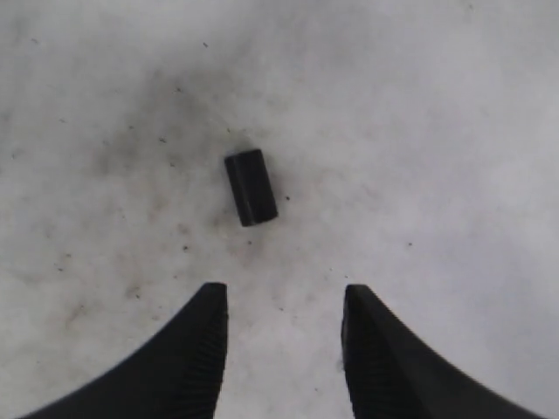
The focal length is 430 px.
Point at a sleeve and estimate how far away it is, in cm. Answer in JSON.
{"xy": [251, 187], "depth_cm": 19.7}
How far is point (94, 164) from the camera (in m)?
0.196
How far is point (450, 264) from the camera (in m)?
0.236
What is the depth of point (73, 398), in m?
0.065
